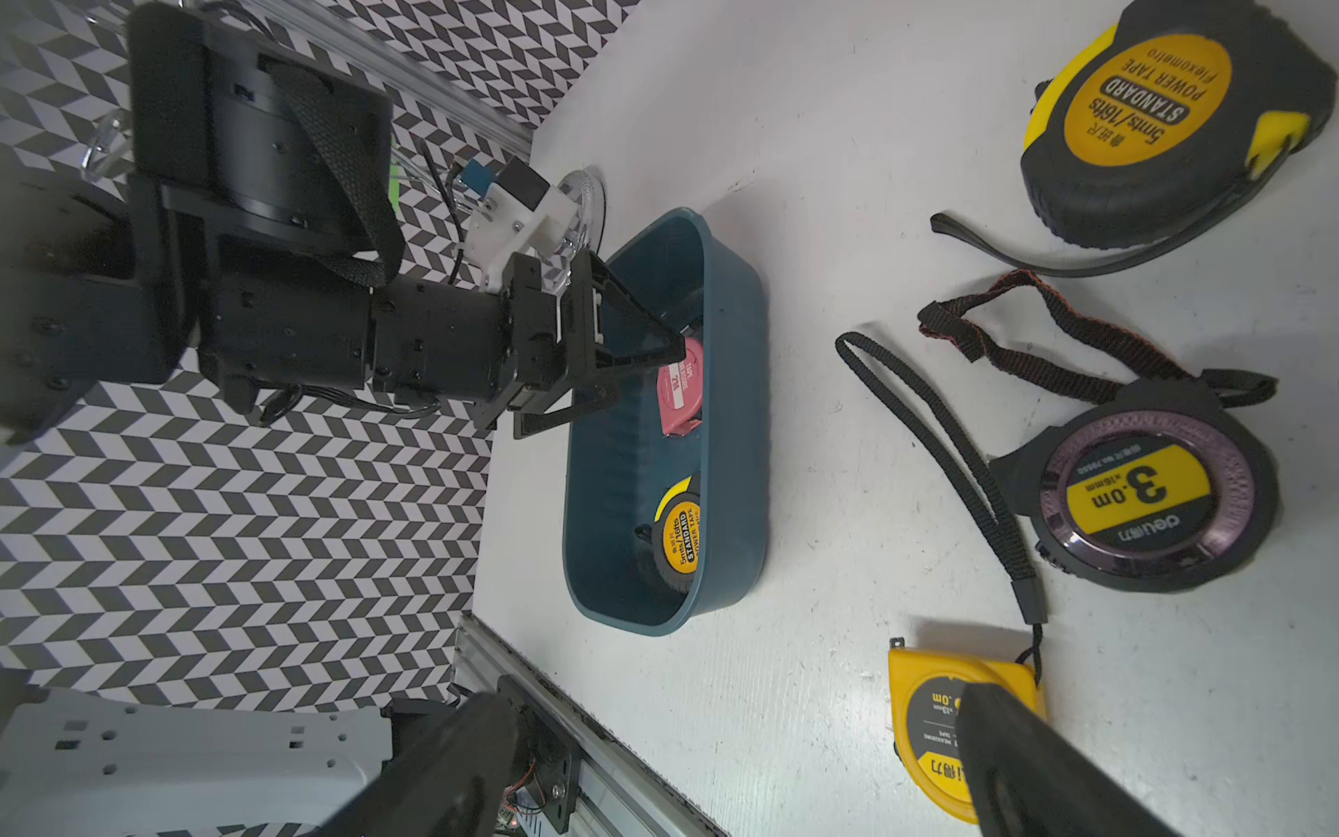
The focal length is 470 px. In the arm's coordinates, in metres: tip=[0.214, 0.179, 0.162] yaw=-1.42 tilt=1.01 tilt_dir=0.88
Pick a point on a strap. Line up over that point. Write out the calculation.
Strap: at (309, 100)
Going straight down, the gripper lands at: (963, 626)
Error right in the image ≈ -0.117 m
Error up in the image ≈ 0.168 m
Image right, in the arm's axes = (cos(yaw), sin(yaw)) = (cos(-1.42), sin(-1.42)) = (0.150, -0.989)
Image up, in the arm's axes = (-sin(yaw), cos(yaw)) = (0.989, 0.150)
Move = error right × image right + error up × image up = -0.117 × (0.150, -0.989) + 0.168 × (0.989, 0.150) = (0.149, 0.141) m
New position = tip + move = (0.214, 0.179) + (0.149, 0.141) = (0.363, 0.320) m
Length of the move = √(0.149² + 0.141²) = 0.205 m
Lined up to begin with (within 0.02 m)? 0.205 ≥ 0.02, so no
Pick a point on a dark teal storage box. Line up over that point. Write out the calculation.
Dark teal storage box: at (681, 271)
Going straight down, the gripper lands at: (963, 626)
Error right in the image ≈ -0.165 m
Error up in the image ≈ 0.217 m
Image right, in the arm's axes = (cos(yaw), sin(yaw)) = (cos(-1.42), sin(-1.42)) = (0.150, -0.989)
Image up, in the arm's axes = (-sin(yaw), cos(yaw)) = (0.989, 0.150)
Move = error right × image right + error up × image up = -0.165 × (0.150, -0.989) + 0.217 × (0.989, 0.150) = (0.190, 0.196) m
New position = tip + move = (0.214, 0.179) + (0.190, 0.196) = (0.404, 0.375) m
Length of the move = √(0.190² + 0.196²) = 0.273 m
Lined up to begin with (within 0.02 m)? 0.273 ≥ 0.02, so no
